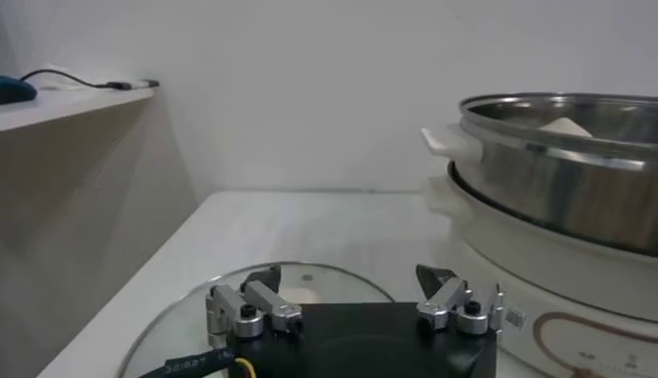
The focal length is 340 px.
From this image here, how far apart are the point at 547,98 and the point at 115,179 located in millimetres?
797

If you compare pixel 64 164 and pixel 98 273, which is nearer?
pixel 64 164

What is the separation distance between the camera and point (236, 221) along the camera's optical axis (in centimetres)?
58.2

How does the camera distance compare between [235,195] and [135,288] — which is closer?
[135,288]

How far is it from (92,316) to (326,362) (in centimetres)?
100.1

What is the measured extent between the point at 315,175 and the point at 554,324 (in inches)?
19.21

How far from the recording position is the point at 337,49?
1.948 ft

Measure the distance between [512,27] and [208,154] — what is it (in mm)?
602

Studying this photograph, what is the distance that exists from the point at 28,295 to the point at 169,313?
2.520 feet

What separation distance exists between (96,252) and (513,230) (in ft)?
2.886

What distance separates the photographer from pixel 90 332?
0.359 meters

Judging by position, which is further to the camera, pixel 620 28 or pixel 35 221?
pixel 35 221

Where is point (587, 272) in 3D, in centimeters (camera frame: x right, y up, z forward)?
(19.2, -6.0, 25.1)

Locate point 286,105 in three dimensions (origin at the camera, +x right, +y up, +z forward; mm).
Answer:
(-87, 164, 637)

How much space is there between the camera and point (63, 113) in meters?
0.438

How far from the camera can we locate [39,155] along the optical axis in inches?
27.54

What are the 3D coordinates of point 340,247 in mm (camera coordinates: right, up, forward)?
(13, -82, 508)

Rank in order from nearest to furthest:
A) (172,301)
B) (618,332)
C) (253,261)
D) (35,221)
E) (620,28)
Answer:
(618,332)
(172,301)
(253,261)
(620,28)
(35,221)

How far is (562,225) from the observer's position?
0.248 meters

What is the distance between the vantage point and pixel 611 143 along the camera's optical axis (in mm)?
215

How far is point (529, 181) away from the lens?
0.260 metres

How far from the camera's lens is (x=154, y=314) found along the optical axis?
0.381m

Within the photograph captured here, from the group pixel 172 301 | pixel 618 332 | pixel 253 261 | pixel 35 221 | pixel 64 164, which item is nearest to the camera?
pixel 618 332
